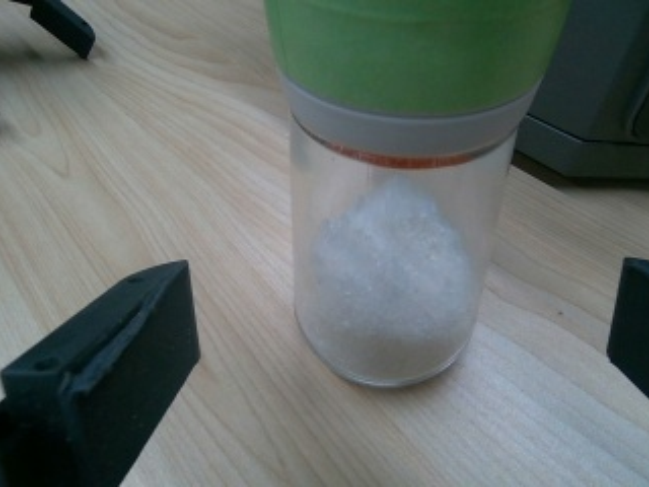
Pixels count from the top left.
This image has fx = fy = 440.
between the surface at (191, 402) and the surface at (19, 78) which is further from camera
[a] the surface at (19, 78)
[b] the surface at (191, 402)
a
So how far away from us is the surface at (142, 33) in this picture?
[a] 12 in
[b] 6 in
a
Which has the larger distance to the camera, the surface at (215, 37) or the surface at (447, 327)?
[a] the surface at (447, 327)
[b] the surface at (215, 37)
b
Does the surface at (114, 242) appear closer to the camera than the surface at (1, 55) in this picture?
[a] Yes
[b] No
a
